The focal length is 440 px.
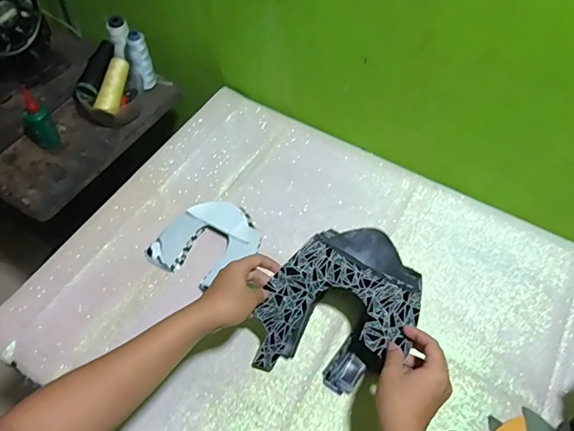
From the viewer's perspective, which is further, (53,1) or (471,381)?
(53,1)

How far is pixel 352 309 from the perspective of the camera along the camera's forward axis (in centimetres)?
63.8

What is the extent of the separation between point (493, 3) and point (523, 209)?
0.322m

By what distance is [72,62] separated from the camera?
34.74 inches

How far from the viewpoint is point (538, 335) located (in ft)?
2.096

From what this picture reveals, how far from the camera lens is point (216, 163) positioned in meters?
0.780

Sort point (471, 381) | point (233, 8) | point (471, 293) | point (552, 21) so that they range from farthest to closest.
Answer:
point (233, 8)
point (471, 293)
point (471, 381)
point (552, 21)

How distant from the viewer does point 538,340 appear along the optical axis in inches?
24.98

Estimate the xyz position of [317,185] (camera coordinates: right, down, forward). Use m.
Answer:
(0.051, -0.051, 0.770)

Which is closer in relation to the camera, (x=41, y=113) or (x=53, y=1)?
(x=41, y=113)

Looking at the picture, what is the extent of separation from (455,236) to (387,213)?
0.354 ft

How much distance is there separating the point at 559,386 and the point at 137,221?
2.094 feet

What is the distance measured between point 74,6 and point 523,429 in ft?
3.718

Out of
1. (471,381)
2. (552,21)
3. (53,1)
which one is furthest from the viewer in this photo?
(53,1)

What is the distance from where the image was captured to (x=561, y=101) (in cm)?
57.9

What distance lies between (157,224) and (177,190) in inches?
2.80

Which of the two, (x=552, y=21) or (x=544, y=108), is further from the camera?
(x=544, y=108)

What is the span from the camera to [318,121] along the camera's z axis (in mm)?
848

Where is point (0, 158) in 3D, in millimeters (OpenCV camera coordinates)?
(-524, -106, 760)

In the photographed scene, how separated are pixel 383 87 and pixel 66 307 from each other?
1.896ft

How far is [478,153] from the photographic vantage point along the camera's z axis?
0.697 m

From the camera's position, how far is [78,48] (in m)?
0.940

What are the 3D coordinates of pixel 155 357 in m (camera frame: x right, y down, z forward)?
(-0.129, 0.139, 0.415)
